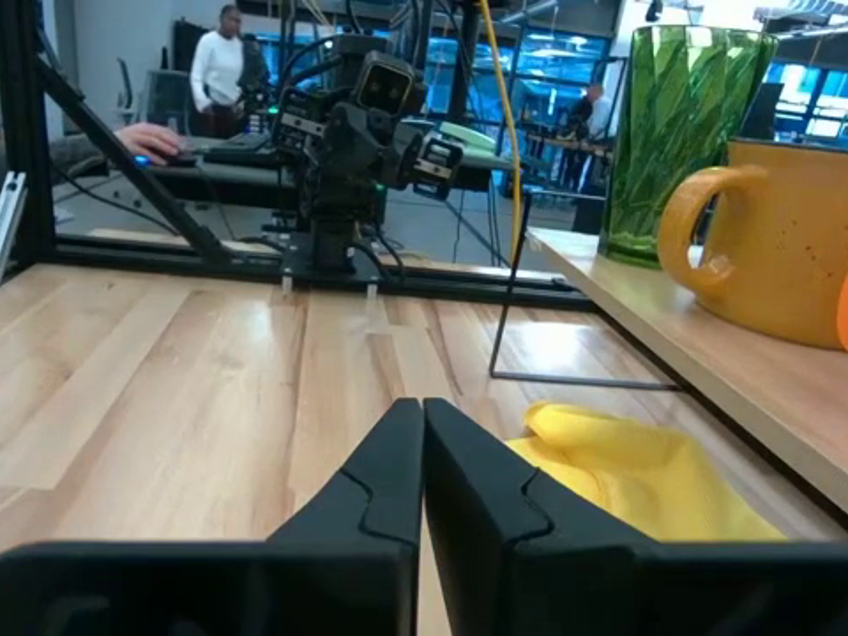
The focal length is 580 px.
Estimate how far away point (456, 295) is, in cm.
75.5
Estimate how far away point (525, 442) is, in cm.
40.0
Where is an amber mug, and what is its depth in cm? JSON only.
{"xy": [808, 196], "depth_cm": 27.8}
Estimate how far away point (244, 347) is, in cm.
55.0
